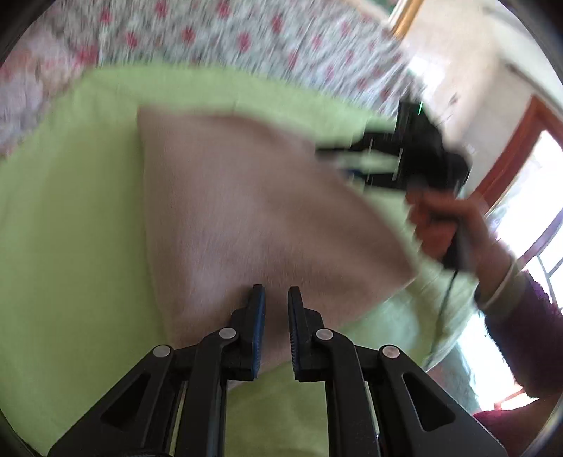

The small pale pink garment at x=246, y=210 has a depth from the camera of 14.9 cm.
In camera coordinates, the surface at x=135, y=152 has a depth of 20.3 cm.
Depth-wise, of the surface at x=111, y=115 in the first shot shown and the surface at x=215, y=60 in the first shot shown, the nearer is the surface at x=111, y=115 in the first shot shown.
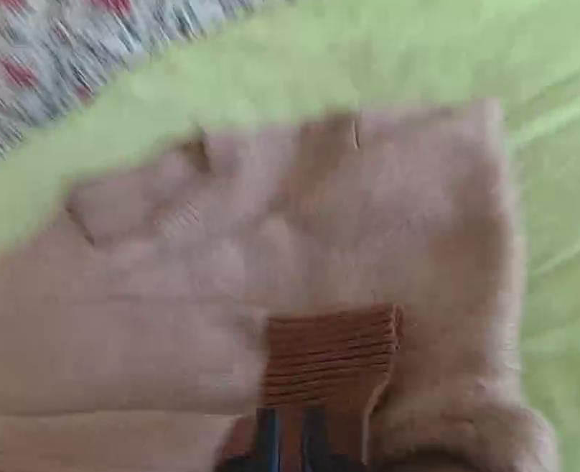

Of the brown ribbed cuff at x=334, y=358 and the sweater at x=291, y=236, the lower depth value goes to the brown ribbed cuff.
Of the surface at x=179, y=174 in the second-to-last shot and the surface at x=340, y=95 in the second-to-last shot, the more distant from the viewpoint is the surface at x=340, y=95 in the second-to-last shot.
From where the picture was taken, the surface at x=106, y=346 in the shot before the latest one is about 9.2 cm away.
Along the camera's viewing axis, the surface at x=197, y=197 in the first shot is 13.8 cm out.
